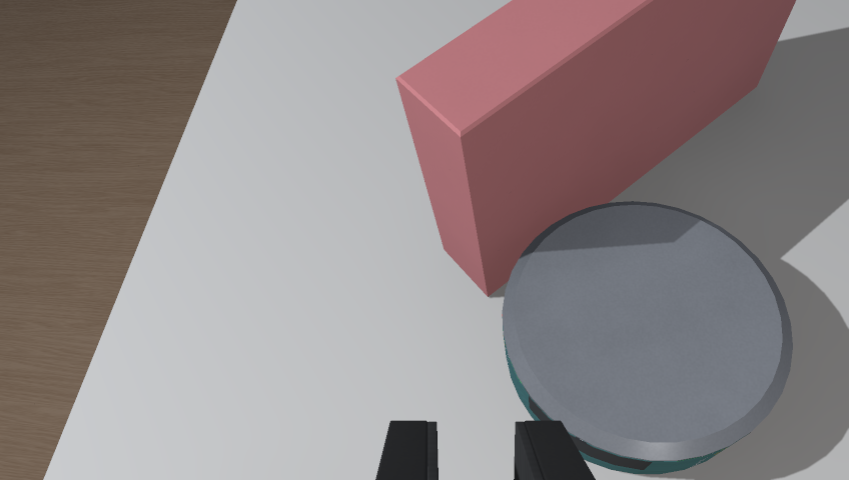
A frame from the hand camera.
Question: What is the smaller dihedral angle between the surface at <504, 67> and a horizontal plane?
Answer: roughly 0°

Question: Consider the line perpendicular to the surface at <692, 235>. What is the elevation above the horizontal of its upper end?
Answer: roughly 90°

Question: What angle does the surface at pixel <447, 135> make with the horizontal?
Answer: roughly 90°

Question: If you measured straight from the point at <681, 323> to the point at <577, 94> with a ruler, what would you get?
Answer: roughly 7.5 centimeters

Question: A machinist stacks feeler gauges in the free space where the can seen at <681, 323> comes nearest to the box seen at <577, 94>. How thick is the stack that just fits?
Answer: roughly 0.5 centimeters

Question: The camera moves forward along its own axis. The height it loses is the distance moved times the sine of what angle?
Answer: roughly 59°

